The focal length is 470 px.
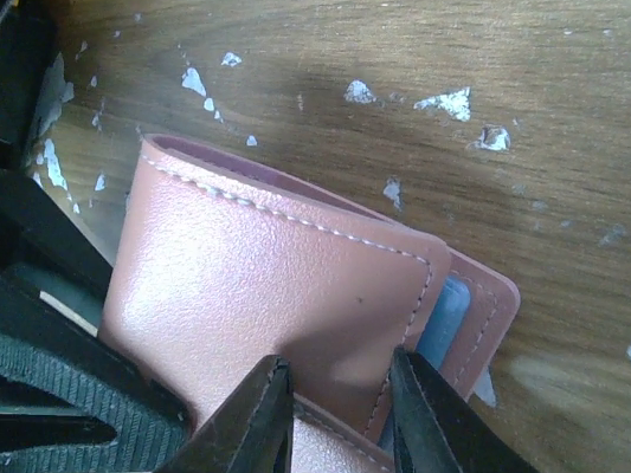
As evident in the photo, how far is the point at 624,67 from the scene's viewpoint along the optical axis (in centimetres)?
7.5

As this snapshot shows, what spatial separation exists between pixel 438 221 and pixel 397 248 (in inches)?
0.70

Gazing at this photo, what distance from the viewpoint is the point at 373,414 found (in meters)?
0.094

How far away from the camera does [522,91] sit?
86 mm

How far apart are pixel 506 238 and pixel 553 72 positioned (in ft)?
0.107

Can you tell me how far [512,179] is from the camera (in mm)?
89

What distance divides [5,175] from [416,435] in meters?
0.123

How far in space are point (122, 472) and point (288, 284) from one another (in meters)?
0.060

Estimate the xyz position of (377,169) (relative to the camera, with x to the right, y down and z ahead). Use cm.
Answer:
(1.5, -1.6, 10.9)

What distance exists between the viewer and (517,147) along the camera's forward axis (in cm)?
8.8

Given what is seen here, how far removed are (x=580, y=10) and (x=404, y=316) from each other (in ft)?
0.213

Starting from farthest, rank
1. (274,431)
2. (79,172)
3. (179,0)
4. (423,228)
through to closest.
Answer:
(79,172) > (179,0) > (423,228) > (274,431)

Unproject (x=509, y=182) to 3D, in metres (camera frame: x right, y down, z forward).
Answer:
(0.038, -0.011, 0.089)

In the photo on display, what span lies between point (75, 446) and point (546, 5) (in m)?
0.133

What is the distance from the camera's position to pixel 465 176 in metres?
0.095

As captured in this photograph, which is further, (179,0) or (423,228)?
(179,0)

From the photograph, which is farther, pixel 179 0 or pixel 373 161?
pixel 179 0

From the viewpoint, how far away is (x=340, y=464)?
0.304ft

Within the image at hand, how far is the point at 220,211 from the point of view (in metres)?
0.094

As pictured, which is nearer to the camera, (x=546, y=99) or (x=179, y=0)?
(x=546, y=99)

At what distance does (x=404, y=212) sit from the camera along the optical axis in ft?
0.343

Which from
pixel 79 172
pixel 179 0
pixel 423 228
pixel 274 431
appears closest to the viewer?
pixel 274 431

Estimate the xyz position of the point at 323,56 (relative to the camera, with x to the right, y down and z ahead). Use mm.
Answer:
(2, -46, 117)
